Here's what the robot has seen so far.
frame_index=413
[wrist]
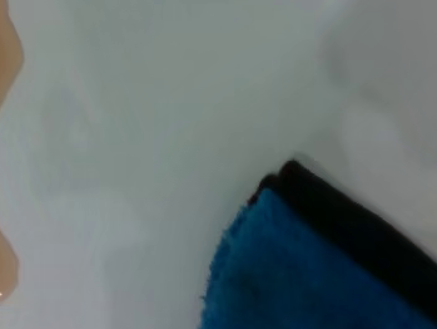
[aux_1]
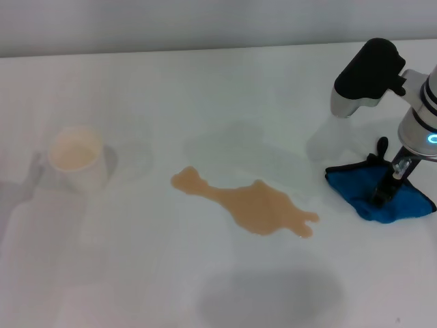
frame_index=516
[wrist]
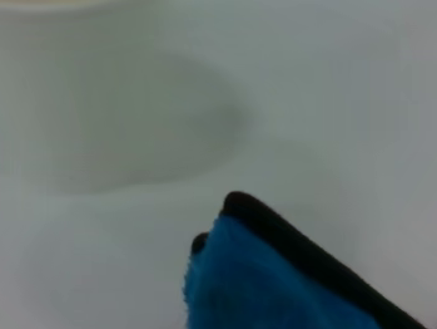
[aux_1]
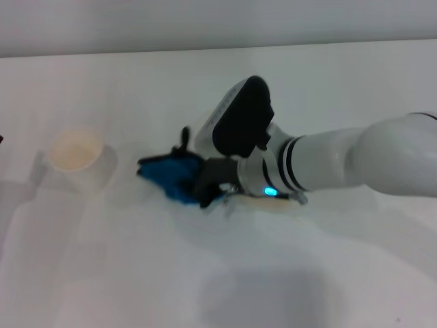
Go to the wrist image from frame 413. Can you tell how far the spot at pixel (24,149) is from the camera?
It's 18.2cm away.
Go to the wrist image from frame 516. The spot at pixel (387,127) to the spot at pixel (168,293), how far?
I'd say 10.6cm.
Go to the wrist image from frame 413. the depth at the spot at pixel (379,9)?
Somewhere near 19.4cm.
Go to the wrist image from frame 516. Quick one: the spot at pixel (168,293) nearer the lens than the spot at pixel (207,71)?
yep
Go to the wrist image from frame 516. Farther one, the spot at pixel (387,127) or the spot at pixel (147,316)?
It's the spot at pixel (387,127).
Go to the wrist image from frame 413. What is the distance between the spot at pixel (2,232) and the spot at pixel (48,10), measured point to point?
5.5cm
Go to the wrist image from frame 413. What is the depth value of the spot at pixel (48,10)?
Its depth is about 18.2cm.
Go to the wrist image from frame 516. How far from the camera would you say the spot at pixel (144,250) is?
Roughly 23.8cm.
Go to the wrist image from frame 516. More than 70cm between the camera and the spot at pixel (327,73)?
nope
